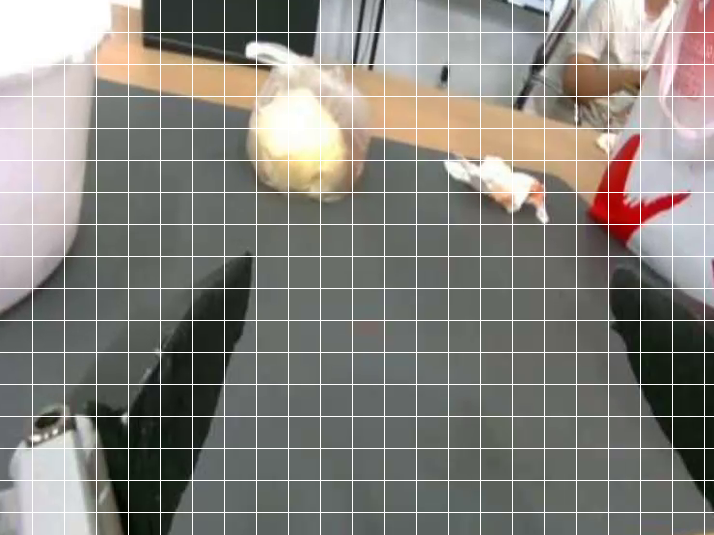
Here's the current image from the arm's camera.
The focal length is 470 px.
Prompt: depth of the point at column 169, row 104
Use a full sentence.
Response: The point at column 169, row 104 has a depth from the camera of 43.8 cm.

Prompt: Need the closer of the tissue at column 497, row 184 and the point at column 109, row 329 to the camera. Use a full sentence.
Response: Between the tissue at column 497, row 184 and the point at column 109, row 329, the one closer to the camera is the point at column 109, row 329.

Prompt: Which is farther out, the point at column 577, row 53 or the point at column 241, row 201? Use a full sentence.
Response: Between the point at column 577, row 53 and the point at column 241, row 201, the object deeper in the scene is the point at column 577, row 53.

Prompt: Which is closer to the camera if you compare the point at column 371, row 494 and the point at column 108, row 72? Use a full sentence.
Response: Of the point at column 371, row 494 and the point at column 108, row 72, the lower depth value goes to the point at column 371, row 494.

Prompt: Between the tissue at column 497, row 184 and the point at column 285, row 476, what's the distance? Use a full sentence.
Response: As the crow flies, the tissue at column 497, row 184 to the point at column 285, row 476 is 32.9 cm.

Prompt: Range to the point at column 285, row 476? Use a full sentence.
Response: The point at column 285, row 476 is at a depth of 19.4 cm.

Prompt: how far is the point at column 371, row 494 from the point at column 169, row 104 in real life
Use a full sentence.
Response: The straight-line distance between the point at column 169, row 104 and the point at column 371, row 494 is 34.8 cm.

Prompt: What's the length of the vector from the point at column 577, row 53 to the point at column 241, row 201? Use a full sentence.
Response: The actual distance between the point at column 577, row 53 and the point at column 241, row 201 is close to 205.7 cm.

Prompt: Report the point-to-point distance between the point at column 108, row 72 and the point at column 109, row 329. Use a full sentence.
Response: The direct distance between the point at column 108, row 72 and the point at column 109, row 329 works out to 31.8 cm.

